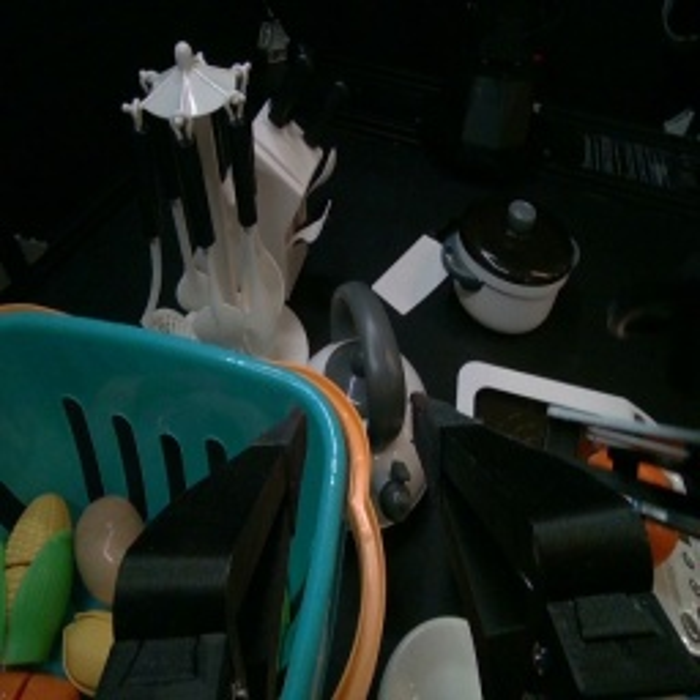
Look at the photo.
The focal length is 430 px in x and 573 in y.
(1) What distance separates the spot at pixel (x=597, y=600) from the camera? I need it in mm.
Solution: 71
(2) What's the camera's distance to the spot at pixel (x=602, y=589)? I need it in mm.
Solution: 72
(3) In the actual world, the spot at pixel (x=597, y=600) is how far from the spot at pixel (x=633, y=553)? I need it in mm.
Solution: 8
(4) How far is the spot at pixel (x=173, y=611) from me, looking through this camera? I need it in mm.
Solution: 69
